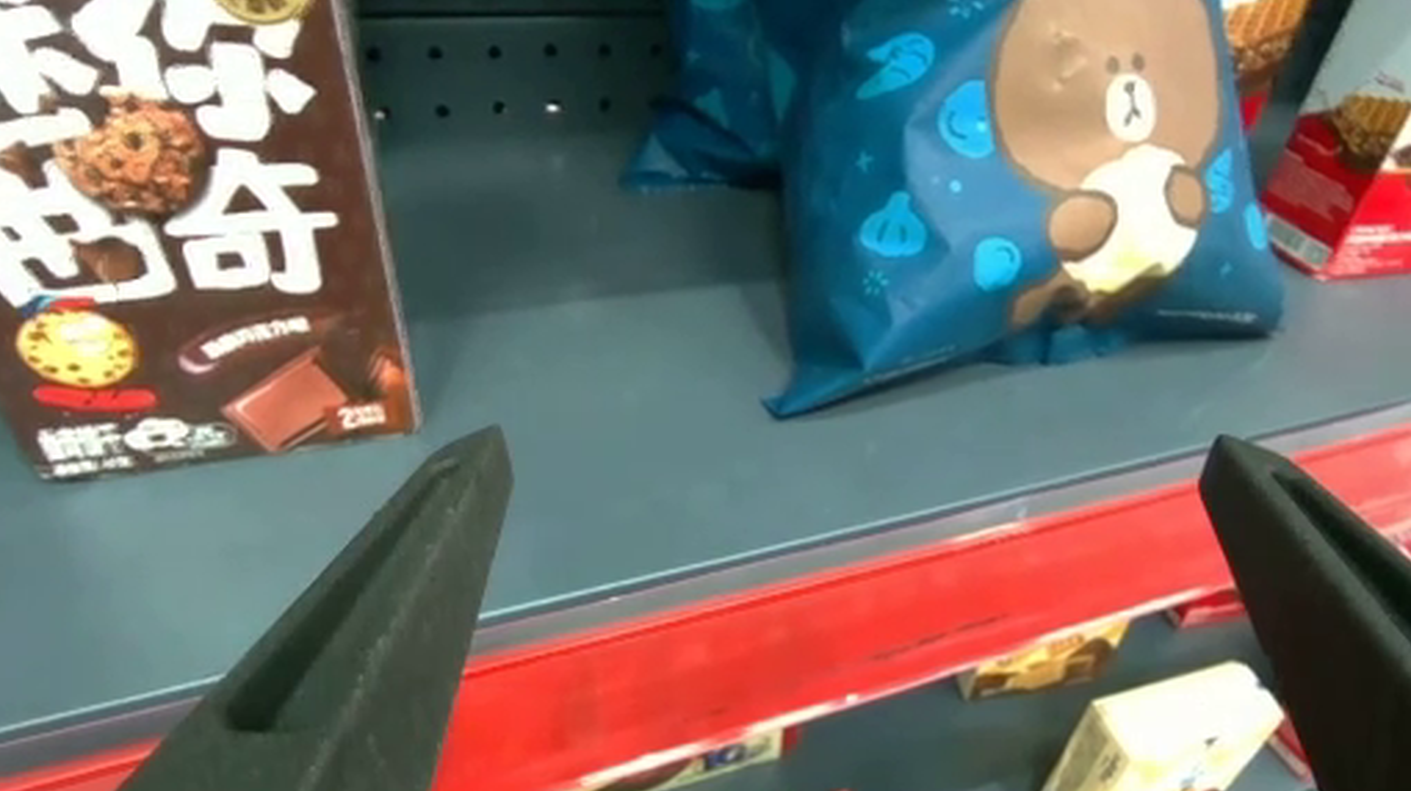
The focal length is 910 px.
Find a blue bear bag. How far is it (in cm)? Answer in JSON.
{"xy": [1027, 183], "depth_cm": 26.0}
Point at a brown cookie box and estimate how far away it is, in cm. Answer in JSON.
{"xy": [153, 217], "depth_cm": 19.3}
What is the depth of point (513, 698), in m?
0.20
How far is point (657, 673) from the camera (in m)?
0.22
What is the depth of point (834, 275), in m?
0.27
